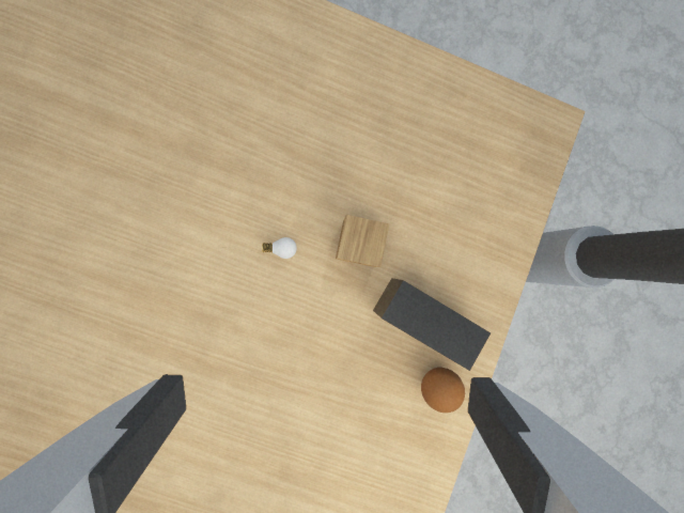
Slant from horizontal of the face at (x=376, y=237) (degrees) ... 0 deg
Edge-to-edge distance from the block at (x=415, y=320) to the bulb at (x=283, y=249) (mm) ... 135 millimeters
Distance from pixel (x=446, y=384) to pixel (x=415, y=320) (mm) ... 96 millimeters
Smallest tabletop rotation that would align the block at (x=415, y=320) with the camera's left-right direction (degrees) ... 31 deg
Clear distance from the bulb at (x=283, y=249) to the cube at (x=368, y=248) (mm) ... 55 millimeters
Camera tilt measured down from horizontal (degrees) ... 86 deg
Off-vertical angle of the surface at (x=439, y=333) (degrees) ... 90 deg
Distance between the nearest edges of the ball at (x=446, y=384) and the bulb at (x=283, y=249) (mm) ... 242 millimeters
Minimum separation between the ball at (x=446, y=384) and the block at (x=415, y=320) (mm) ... 13 millimeters
